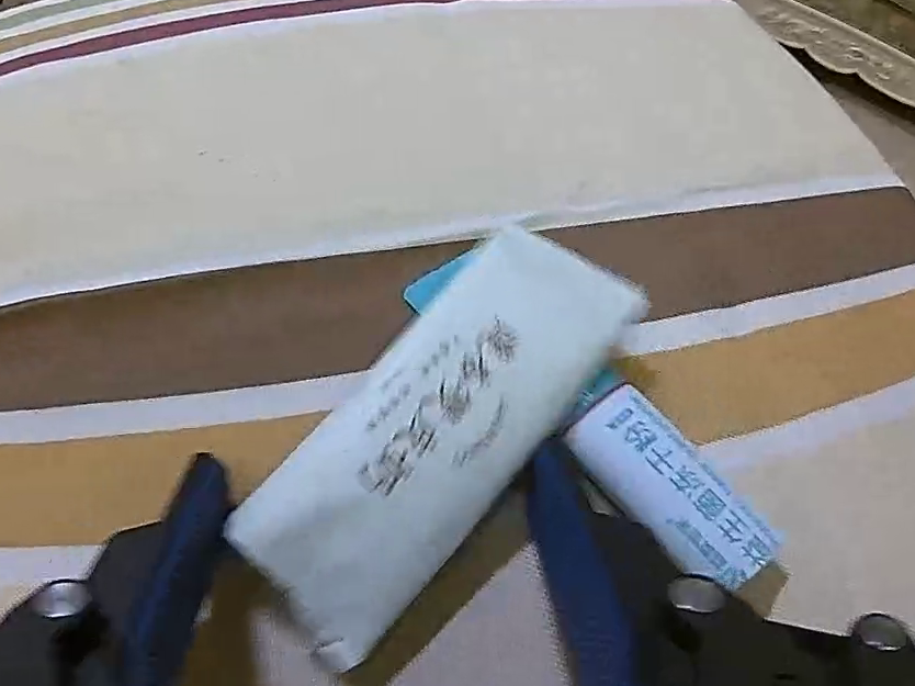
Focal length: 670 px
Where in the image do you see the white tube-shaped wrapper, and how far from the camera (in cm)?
column 681, row 491, 10.8 centimetres
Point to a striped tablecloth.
column 40, row 244
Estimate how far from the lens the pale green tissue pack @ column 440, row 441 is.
I'd say 11.3 centimetres.
